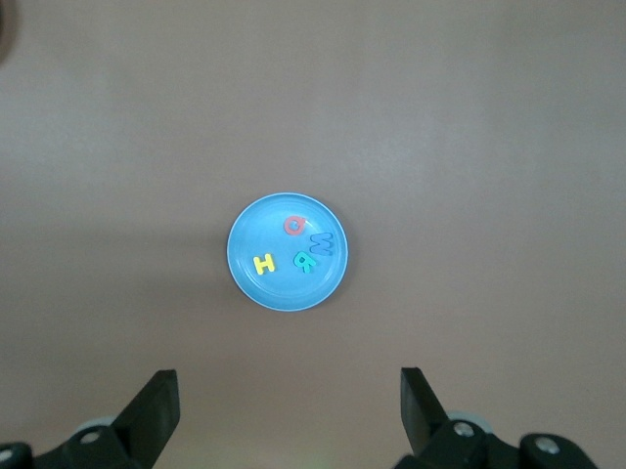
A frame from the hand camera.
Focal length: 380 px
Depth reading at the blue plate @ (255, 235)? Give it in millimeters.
636
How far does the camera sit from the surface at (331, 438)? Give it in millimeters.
687
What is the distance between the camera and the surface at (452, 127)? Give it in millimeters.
613
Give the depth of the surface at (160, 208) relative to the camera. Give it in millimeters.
641
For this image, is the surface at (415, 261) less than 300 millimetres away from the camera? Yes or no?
no
